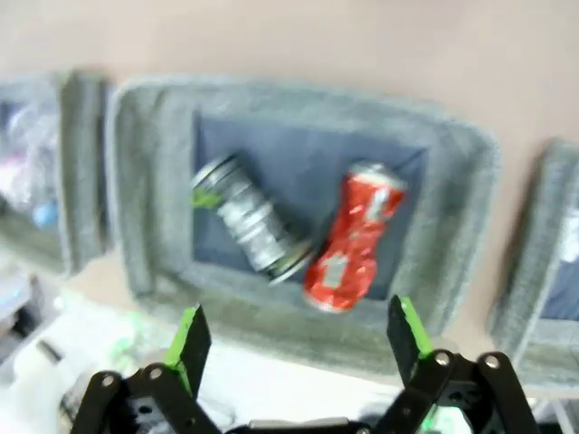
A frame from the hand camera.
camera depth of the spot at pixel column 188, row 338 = 11.6 cm
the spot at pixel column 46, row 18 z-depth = 27.9 cm
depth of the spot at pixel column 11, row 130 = 30.5 cm
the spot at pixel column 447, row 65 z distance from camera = 23.3 cm
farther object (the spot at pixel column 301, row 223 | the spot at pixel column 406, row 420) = The spot at pixel column 301, row 223
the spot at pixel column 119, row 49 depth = 28.1 cm
